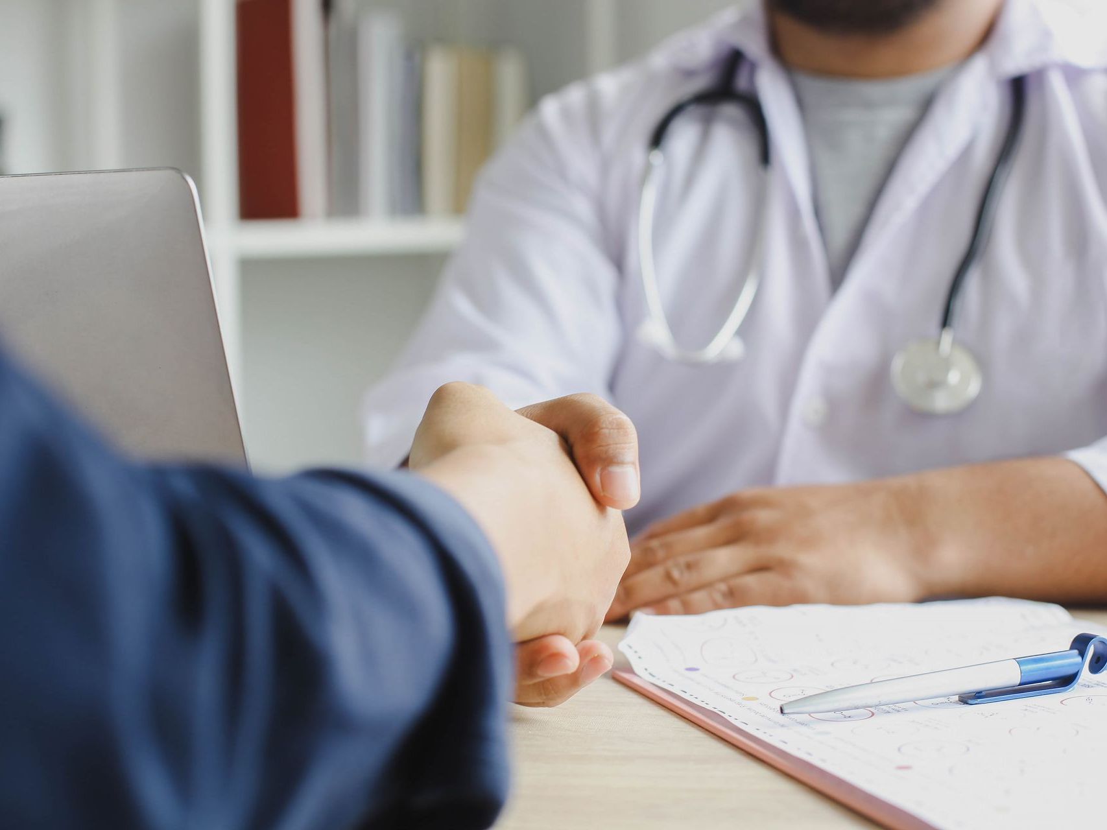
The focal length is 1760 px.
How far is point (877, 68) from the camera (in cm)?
140.9
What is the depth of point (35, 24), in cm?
183.9
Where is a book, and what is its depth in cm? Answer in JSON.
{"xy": [377, 106], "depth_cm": 186.9}
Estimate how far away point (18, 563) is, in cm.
64.0
